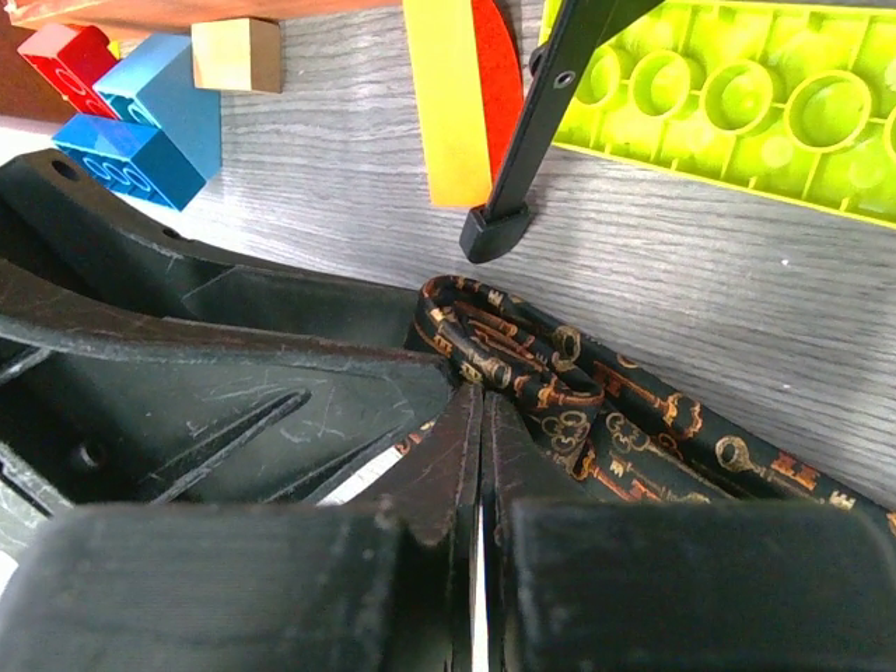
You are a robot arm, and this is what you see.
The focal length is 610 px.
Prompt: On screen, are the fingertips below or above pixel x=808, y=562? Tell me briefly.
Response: In the image, the fingertips are above pixel x=808, y=562.

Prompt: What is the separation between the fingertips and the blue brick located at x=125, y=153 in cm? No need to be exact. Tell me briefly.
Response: Around 20 cm, I'd say.

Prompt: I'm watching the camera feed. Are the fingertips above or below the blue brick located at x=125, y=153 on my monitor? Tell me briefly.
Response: The fingertips appear below the blue brick located at x=125, y=153 in the picture.

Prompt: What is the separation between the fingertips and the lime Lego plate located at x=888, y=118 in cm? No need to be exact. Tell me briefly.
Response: Around 10 cm, I'd say.

